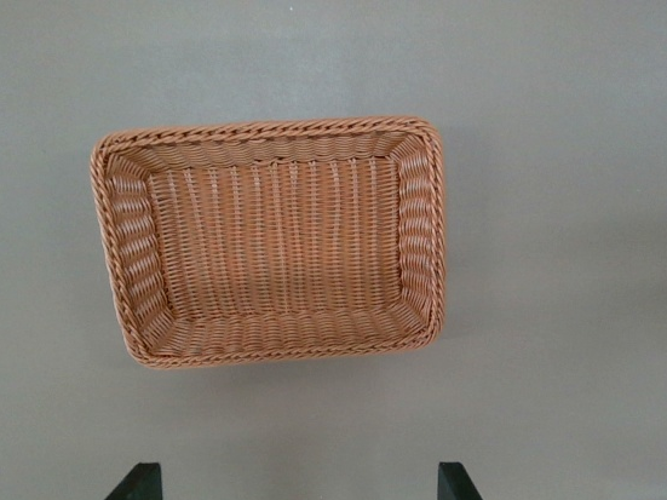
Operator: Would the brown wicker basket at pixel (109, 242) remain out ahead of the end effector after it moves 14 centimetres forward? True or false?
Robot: True
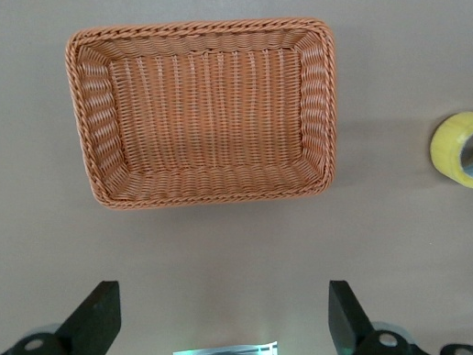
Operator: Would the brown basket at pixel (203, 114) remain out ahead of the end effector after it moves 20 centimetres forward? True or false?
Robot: True
